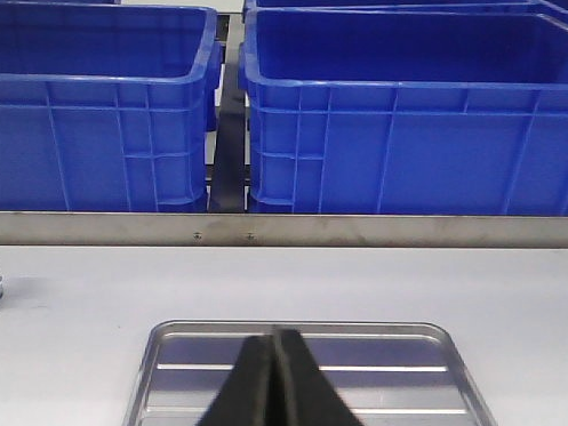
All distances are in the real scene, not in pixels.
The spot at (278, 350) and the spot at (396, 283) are 45.3 centimetres apart.
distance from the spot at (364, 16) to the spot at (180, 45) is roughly 26.4 centimetres
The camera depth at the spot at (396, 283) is 54.2 centimetres.
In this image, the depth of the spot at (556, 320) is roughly 49.6 centimetres.
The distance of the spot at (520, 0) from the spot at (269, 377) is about 93.7 centimetres.
